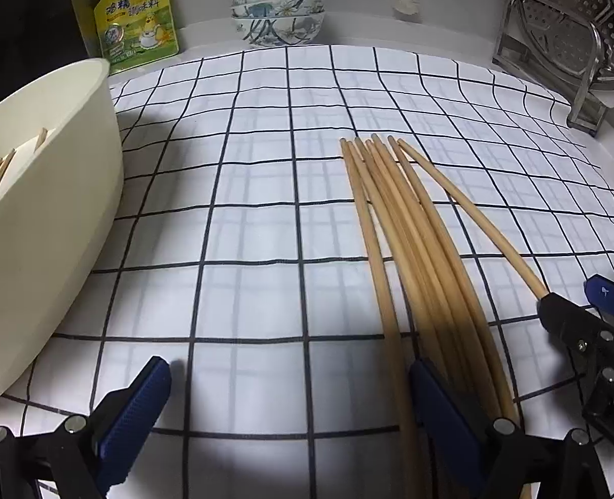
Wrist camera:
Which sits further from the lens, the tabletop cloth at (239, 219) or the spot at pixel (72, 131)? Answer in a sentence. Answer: That would be the tabletop cloth at (239, 219).
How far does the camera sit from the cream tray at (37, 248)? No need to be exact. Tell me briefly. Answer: 0.09 meters or so.
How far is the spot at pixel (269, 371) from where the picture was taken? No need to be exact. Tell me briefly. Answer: Roughly 0.11 meters from the viewpoint.
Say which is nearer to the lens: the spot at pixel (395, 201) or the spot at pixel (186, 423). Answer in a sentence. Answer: That would be the spot at pixel (186, 423).
